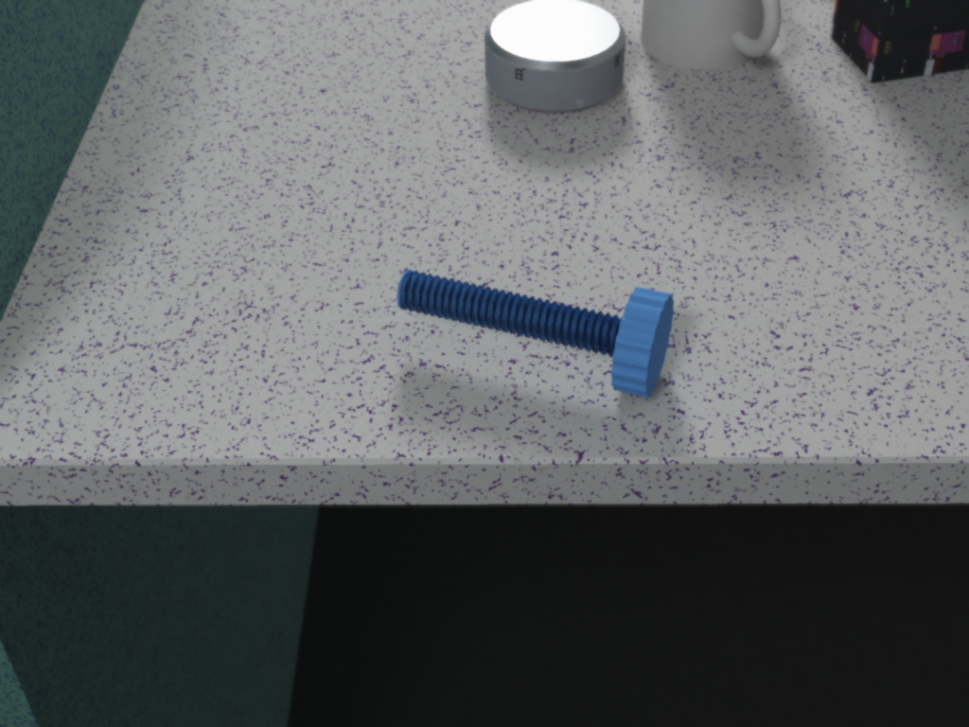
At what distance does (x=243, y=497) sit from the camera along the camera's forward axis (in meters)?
0.591

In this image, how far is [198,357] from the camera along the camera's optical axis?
62.8 centimetres

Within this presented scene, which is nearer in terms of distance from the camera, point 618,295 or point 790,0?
point 618,295

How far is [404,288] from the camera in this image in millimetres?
618

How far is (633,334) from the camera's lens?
0.572m

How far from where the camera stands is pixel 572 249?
0.685m

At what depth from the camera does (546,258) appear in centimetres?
68.0

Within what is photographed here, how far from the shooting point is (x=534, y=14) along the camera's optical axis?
0.805 metres

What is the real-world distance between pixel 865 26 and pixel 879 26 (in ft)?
0.058

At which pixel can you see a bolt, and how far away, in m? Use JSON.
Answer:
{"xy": [556, 323], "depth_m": 0.596}

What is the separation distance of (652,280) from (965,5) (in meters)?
0.289

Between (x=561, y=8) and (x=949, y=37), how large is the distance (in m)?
0.235

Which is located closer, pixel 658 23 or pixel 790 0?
pixel 658 23

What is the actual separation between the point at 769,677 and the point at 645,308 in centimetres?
102.1

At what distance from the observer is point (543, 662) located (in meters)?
1.509

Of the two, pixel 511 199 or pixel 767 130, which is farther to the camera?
pixel 767 130

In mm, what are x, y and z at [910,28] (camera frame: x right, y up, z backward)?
(254, 199, -783)

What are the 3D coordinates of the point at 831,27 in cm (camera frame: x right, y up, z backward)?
(22.2, 21.5, -84.3)
